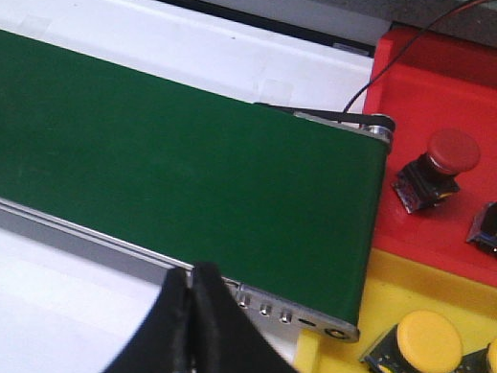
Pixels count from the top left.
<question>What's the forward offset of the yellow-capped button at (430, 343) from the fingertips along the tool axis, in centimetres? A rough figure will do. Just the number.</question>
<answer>13</answer>
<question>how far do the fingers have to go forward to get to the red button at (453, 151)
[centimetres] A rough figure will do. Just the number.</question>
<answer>24</answer>
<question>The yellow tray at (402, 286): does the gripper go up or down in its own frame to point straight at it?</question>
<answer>down</answer>
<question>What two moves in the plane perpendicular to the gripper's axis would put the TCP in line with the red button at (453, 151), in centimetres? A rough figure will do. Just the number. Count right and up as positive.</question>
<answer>19, -4</answer>
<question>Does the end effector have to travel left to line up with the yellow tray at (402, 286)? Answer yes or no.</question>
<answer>no</answer>
